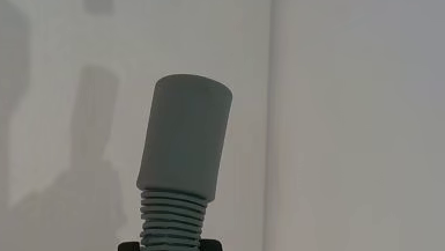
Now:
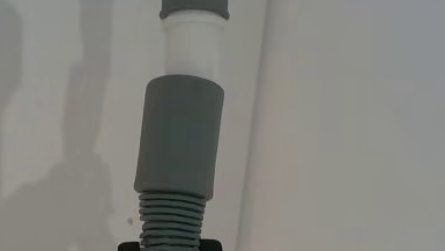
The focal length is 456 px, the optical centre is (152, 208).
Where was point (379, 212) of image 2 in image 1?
[409, 123]
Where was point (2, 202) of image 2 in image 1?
[14, 143]
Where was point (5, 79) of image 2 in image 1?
out of view
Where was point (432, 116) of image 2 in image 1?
out of view
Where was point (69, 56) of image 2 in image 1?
out of view
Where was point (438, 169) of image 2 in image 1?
out of view
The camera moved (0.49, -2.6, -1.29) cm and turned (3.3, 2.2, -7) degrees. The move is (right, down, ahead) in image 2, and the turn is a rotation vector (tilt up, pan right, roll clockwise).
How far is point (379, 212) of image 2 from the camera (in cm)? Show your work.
In image 1: (409, 123)
Lens distortion: small
Without the rotation = (409, 123) rotated by (-3.3, -2.2, 7) degrees = (391, 181)
Shift in y = 181 − 212 = -31 px
Pixels from centre = 181 − 208 = -27 px
Depth = (focal length × move down − pixels from centre × move ahead) ÷ shift = (456 × (-2.6) − (-27) × (-1.29)) ÷ (-31) = (-1185.6 − 34.83) ÷ (-31) = -1220.43 ÷ (-31) = 39.4 cm
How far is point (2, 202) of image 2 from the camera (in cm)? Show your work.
In image 1: (14, 143)
Lens distortion: small
Without the rotation = (14, 143) rotated by (-3.3, -2.2, 7) degrees = (3, 151)
Shift in y = 151 − 202 = -51 px
Pixels from centre = 151 − 208 = -57 px
Depth = (focal length × move down − pixels from centre × move ahead) ÷ shift = (456 × (-2.6) − (-57) × (-1.29)) ÷ (-51) = (-1185.6 − 73.53) ÷ (-51) = -1259.13 ÷ (-51) = 24.7 cm
